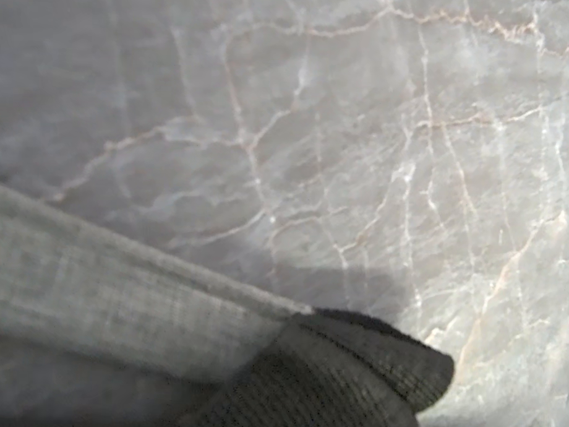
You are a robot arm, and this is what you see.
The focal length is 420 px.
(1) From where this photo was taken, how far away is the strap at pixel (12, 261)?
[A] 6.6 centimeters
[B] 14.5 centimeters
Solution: A
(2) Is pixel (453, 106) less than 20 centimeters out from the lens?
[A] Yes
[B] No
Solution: A
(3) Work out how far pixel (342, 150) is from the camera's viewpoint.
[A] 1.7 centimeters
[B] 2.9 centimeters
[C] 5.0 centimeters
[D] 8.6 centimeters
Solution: D
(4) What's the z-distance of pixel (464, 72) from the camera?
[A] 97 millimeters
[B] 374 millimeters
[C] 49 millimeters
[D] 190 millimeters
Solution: A
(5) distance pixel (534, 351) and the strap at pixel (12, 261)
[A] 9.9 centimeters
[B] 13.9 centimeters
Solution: B
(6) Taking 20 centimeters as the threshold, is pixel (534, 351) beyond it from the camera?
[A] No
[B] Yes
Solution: A
